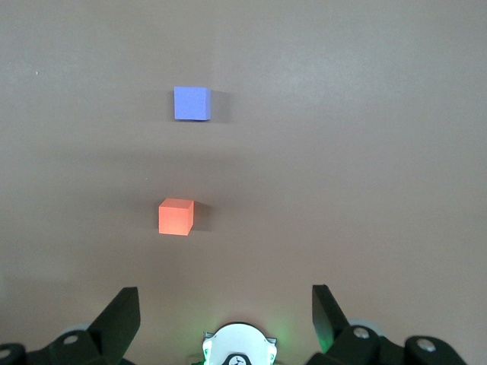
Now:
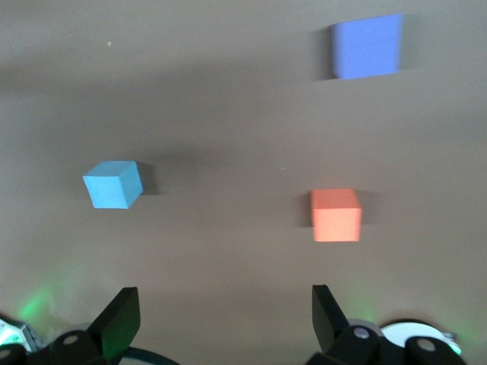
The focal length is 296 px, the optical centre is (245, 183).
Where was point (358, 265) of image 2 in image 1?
[200, 266]
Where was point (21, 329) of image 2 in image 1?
out of view
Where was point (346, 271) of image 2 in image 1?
[191, 271]
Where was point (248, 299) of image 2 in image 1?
[113, 294]
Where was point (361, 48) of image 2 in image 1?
[185, 102]
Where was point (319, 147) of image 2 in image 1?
[172, 166]
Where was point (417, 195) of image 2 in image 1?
[237, 210]
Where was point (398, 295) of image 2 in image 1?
[231, 297]
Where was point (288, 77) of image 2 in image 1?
[152, 116]
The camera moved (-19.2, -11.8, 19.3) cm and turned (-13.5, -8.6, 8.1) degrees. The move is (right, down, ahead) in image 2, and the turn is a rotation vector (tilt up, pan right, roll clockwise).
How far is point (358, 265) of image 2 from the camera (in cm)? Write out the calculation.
In image 1: (200, 266)
Lens distortion: small
Without the rotation = (200, 266) rotated by (13.5, 8.6, -8.1) degrees = (252, 196)
Shift in x = 252 − 358 = -106 px
Pixels from centre = 252 − 245 = 7 px
Depth = (focal length × move right − pixels from centre × move ahead) ÷ shift = (296 × (-19.2) − 7 × 19.3) ÷ (-106) = (-5683.2 − 135.1) ÷ (-106) = -5818.3 ÷ (-106) = 54.9 cm
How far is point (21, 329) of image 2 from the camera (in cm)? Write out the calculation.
In image 1: out of view, so can't triangulate
Estimated depth ≈ 77.4 cm
